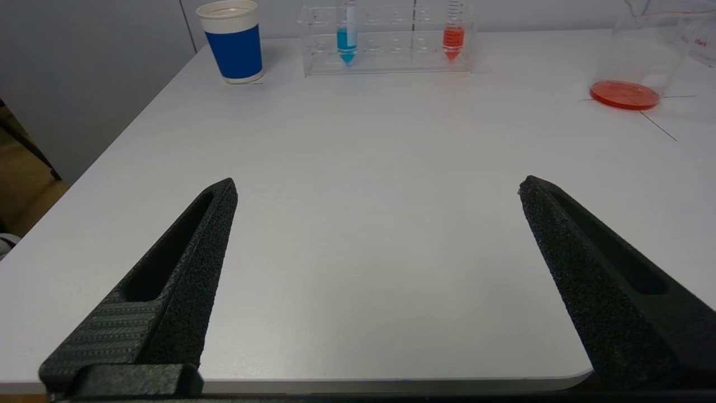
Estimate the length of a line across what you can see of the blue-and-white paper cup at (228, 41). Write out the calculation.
True size ≈ 6.5 cm
Edges: (209, 43), (260, 39)
Size in the image = √((260 − 209)² + (43 − 39)²) = 51 px
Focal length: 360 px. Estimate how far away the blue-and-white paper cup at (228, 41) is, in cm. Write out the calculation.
Distance from the camera = focal length × true size ÷ size in the image = 360 × 6.5 ÷ 51 = 45.9 cm
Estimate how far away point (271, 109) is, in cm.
44.7
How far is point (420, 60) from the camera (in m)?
0.52
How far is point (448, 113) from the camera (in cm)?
42.5
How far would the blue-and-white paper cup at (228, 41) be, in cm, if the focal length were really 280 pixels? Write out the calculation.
Distance from the camera = focal length × true size ÷ size in the image = 280 × 6.5 ÷ 51 = 35.7 cm
